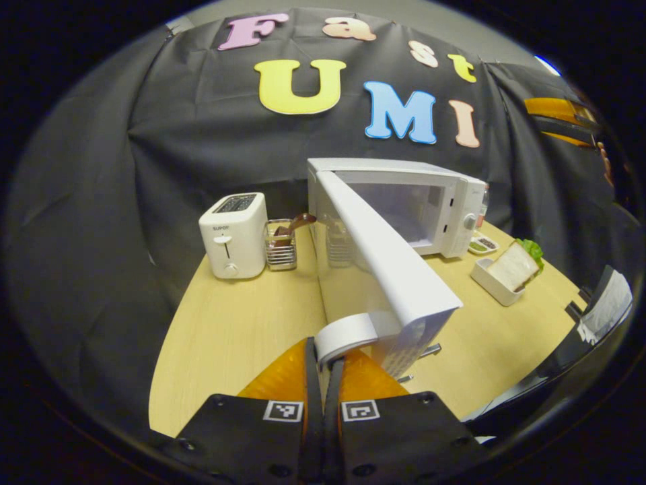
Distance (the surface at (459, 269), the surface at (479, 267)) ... 0.07 m.
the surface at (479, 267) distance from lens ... 0.45 m.
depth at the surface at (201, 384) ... 0.22 m.
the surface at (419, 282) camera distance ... 0.10 m.
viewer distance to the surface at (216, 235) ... 0.41 m.
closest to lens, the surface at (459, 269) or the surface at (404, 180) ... The surface at (404, 180).
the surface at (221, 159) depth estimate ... 0.64 m.
